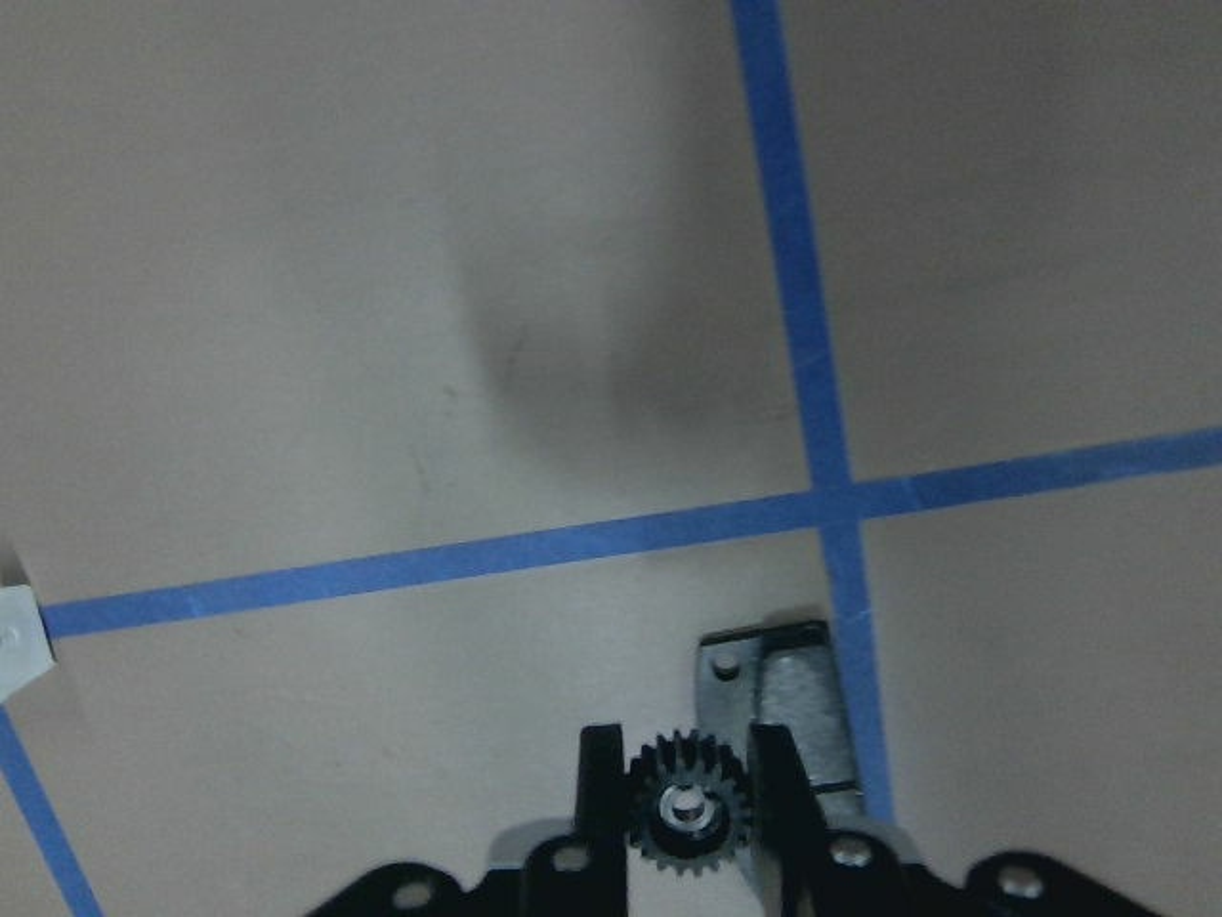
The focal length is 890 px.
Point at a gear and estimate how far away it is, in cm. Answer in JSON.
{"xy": [690, 822], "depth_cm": 15.4}
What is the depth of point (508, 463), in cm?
22.5
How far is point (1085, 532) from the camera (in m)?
0.226
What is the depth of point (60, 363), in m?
0.220
